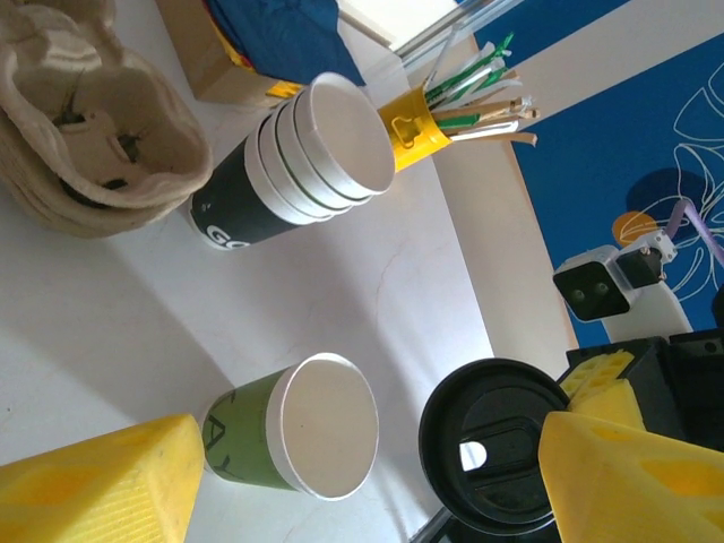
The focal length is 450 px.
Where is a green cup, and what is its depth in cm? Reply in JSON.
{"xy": [298, 429], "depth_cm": 27.4}
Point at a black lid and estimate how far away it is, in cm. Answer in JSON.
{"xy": [493, 404], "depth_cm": 22.9}
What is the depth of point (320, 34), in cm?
50.0
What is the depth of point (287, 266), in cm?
44.1
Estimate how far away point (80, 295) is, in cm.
28.5
